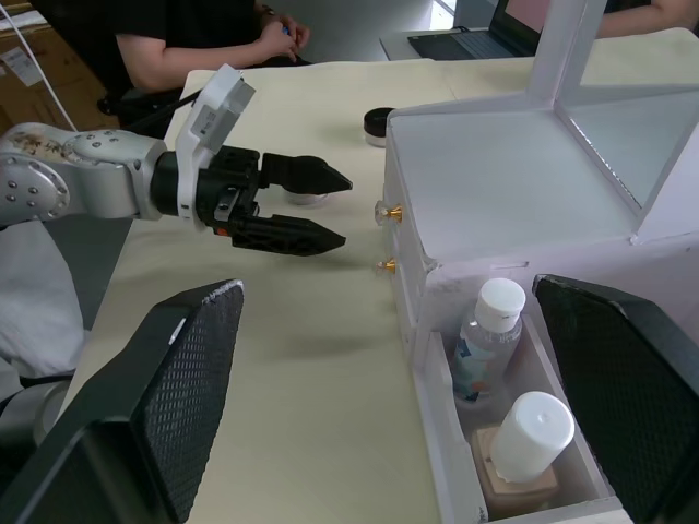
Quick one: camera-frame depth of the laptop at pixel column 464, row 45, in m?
~1.036 m
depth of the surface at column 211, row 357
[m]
~0.080 m
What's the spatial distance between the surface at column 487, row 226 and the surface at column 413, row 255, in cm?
~4.5 cm
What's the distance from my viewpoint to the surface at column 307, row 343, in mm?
~328 mm
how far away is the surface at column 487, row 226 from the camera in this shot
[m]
~0.241 m
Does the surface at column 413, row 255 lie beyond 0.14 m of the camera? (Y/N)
Y
